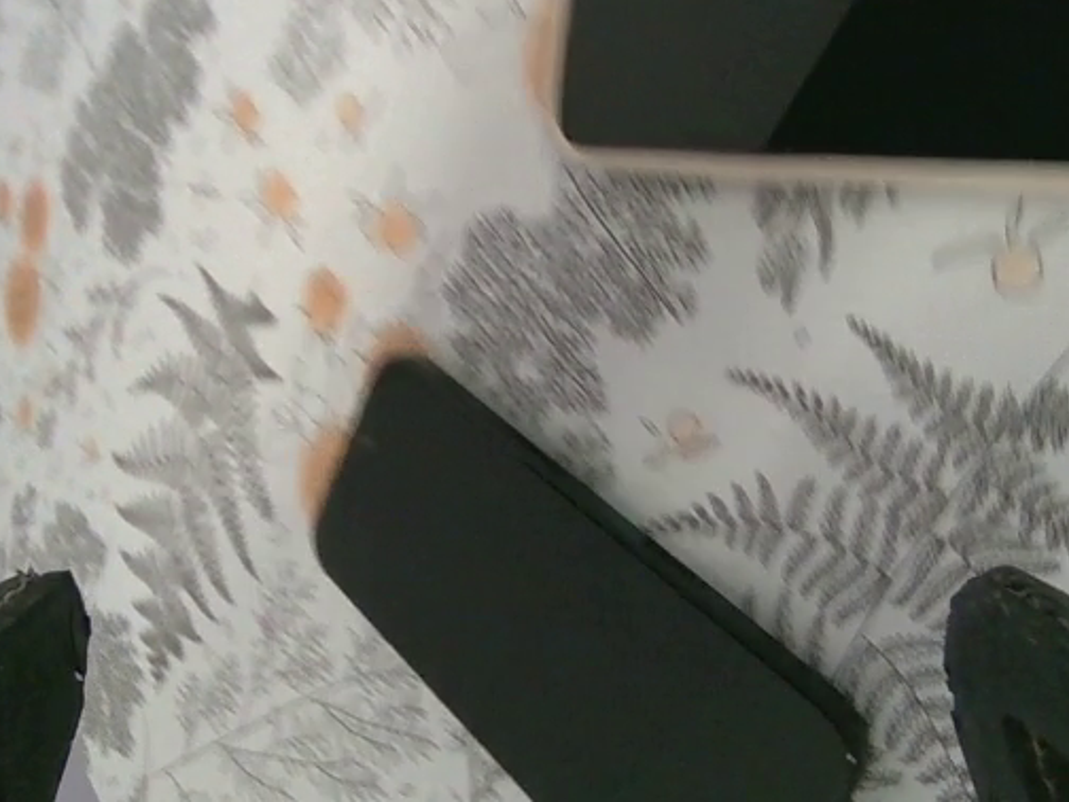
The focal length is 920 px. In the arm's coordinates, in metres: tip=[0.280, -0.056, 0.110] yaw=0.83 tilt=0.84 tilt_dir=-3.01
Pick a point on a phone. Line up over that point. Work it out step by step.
Phone: at (620, 686)
Where the gripper would land: (876, 493)
Offset right in the picture ≈ -0.054 m
Offset up in the picture ≈ -0.046 m
Picture right, in the arm's axes = (cos(yaw), sin(yaw)) = (cos(0.83), sin(0.83)) = (0.675, 0.738)
Picture up, in the arm's axes = (-sin(yaw), cos(yaw)) = (-0.738, 0.675)
Move = offset right * picture right + offset up * picture up = -0.054 * (0.675, 0.738) + (-0.046) * (-0.738, 0.675) = (-0.003, -0.071) m
Goal = tip + move = (0.280, -0.056) + (-0.003, -0.071) = (0.277, -0.127) m
Distance to move = sqrt((-0.003)^2 + (-0.071)^2) = 0.071 m
Lined up to begin with (within 0.02 m)? 0.071 >= 0.02, so no
